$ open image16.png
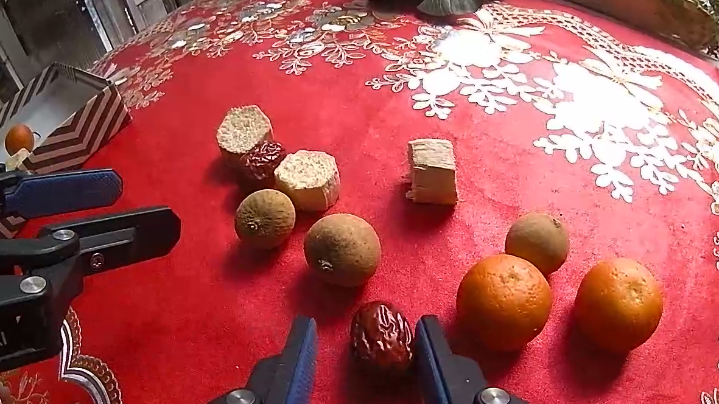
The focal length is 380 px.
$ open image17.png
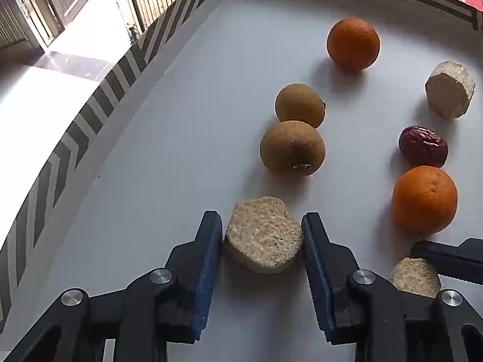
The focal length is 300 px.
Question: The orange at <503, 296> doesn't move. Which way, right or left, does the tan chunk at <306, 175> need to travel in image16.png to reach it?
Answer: Right

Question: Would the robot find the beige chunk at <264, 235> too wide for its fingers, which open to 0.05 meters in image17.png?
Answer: No

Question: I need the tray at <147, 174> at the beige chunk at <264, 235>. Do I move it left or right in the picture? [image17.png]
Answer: Right

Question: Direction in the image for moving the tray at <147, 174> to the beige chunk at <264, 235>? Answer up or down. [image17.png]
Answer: Down

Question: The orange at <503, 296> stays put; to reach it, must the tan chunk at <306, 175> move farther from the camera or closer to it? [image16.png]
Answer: Closer

